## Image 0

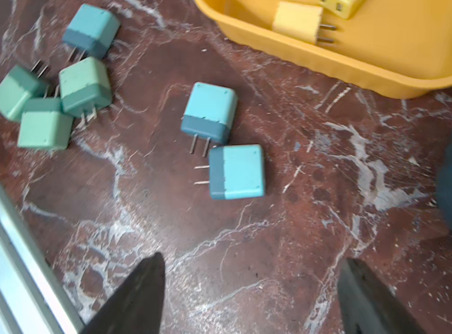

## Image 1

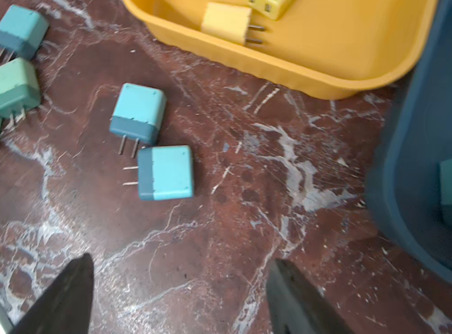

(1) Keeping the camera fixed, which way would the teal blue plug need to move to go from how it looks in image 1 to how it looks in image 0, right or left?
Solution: Right.
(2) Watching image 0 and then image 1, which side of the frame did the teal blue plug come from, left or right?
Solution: Right.
